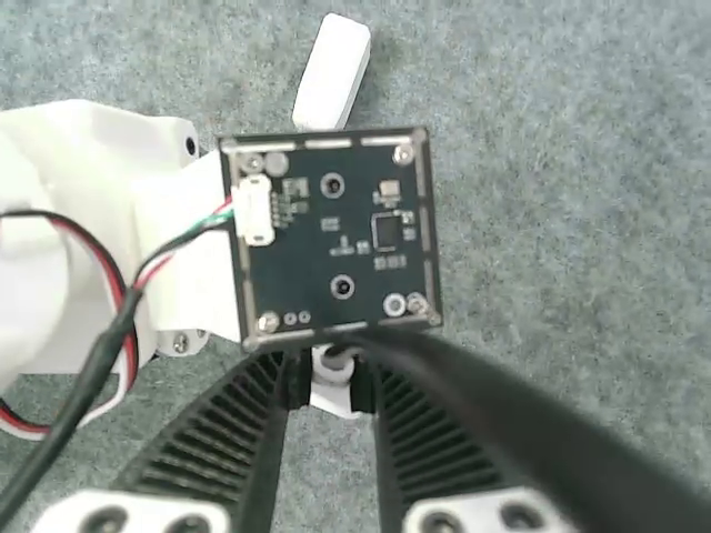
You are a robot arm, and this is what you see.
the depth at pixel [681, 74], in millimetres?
245 millimetres

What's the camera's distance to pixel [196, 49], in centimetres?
24.6 centimetres

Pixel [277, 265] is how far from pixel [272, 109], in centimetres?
15.6 centimetres

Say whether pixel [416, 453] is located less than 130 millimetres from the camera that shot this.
yes

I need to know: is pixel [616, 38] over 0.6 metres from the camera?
no

